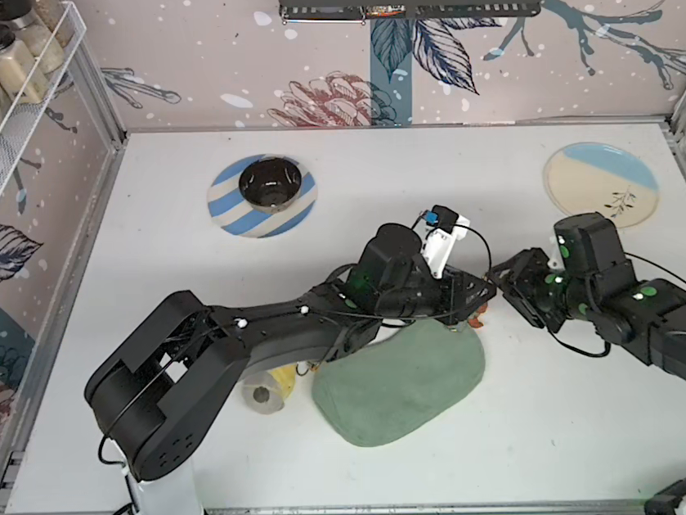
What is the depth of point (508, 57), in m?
1.199
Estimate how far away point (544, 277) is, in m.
0.752
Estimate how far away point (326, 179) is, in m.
1.122
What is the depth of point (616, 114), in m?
1.274
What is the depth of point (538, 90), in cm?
124.6
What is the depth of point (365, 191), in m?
1.128
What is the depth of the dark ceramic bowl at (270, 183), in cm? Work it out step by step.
Edge pixels: (239, 183), (302, 183)
True size ≈ 11.6 cm
Size in pixels = 302 - 239 = 63 px
Focal length ≈ 590 px
Depth = focal length × true size / size in pixels = 590 × 11.6 / 63 = 108.6 cm
